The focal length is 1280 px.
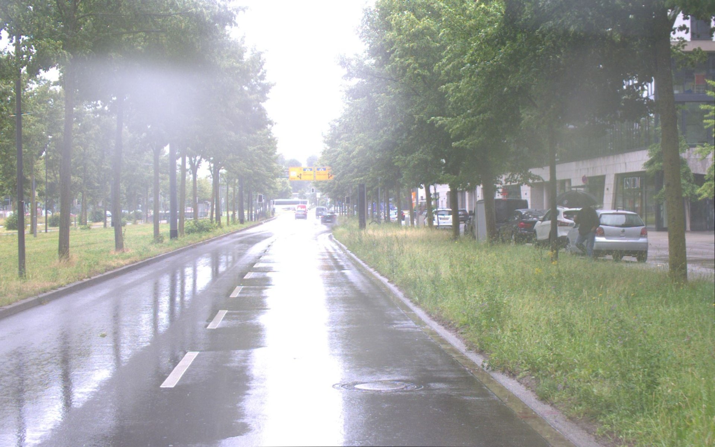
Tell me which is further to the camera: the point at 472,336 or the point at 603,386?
the point at 472,336

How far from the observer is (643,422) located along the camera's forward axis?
8.36m

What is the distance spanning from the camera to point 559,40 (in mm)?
21134

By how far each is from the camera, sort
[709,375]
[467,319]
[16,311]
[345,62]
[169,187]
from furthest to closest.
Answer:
[169,187], [345,62], [16,311], [467,319], [709,375]

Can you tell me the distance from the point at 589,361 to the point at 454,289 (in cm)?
878

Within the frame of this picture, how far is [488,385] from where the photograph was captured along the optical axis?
13.9 m

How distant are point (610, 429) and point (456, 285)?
43.7 feet

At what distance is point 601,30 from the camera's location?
20816 millimetres

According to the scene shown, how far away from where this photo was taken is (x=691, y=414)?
27.5 feet

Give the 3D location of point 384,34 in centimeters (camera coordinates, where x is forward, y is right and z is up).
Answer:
(4057, 95, 581)

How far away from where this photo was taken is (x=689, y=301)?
18.4 metres

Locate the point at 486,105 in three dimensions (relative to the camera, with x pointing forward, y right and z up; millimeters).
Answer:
(32520, 3358, 2857)

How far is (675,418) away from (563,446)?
32.2 inches

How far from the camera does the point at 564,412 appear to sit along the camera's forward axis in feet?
31.6

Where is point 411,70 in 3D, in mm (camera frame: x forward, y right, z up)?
(39078, 1728, 4524)

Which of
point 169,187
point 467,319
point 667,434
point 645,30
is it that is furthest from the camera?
point 169,187

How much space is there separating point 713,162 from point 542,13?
48214 mm

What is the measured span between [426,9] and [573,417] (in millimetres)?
30872

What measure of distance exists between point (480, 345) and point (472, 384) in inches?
18.6

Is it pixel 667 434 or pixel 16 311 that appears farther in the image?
pixel 16 311

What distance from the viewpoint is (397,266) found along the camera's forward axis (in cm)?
2995

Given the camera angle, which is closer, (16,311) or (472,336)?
(472,336)

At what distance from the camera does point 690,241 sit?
21.2 m
